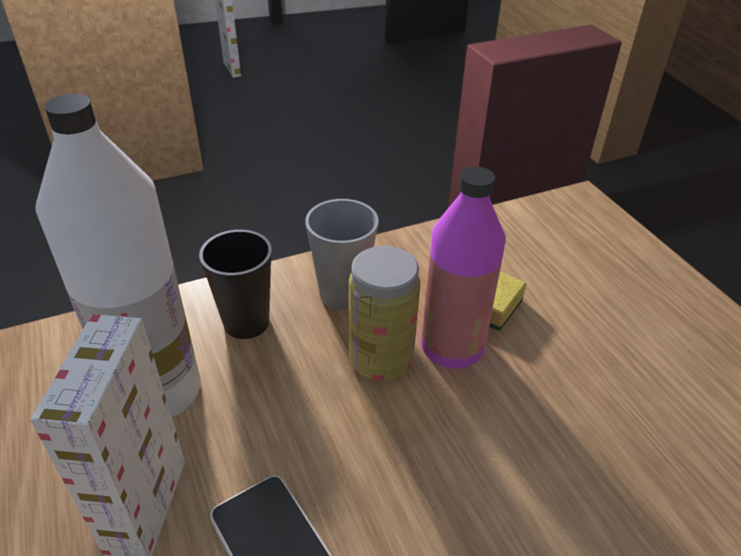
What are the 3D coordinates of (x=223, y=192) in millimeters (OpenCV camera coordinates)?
(-570, -333, 2558)

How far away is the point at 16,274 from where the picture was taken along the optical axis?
218.3cm

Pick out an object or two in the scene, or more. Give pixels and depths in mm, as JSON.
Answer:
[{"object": "bottle", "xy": [463, 274], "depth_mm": 604}]

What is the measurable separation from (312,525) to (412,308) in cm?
21.1

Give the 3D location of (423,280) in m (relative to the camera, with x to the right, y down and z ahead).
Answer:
(0.064, 0.003, 0.793)

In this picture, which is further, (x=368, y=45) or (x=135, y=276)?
(x=368, y=45)

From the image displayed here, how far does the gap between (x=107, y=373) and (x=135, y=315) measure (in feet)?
0.362

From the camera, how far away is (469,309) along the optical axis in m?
0.634

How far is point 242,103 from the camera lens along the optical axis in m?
3.110

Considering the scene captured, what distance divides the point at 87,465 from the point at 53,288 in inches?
74.51

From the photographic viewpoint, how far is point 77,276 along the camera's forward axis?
0.509 metres

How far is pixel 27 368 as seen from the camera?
681 millimetres

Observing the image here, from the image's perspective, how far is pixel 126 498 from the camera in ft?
1.560

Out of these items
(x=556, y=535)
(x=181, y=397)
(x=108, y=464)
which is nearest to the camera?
(x=108, y=464)

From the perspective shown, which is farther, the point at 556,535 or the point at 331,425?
the point at 331,425

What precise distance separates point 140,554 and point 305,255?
15.90 inches

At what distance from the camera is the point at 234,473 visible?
594 millimetres

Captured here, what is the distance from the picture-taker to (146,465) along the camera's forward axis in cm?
50.9
